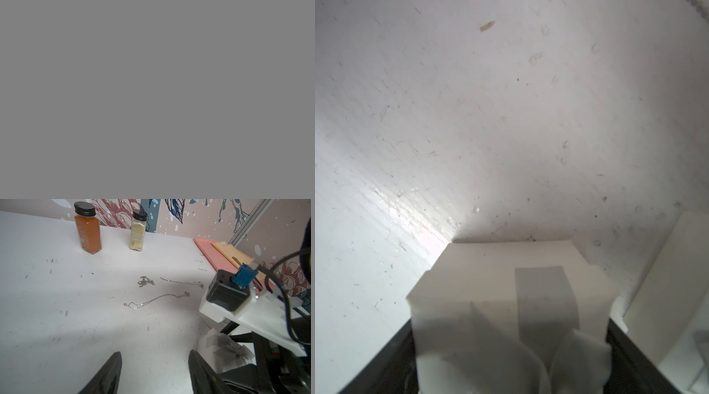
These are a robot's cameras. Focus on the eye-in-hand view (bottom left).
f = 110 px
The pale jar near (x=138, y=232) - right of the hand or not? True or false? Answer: False.
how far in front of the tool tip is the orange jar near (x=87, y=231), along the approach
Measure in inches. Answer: 9.7 in.
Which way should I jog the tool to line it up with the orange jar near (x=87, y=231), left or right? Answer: Left.
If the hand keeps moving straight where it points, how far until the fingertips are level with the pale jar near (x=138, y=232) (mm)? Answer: 323 mm.
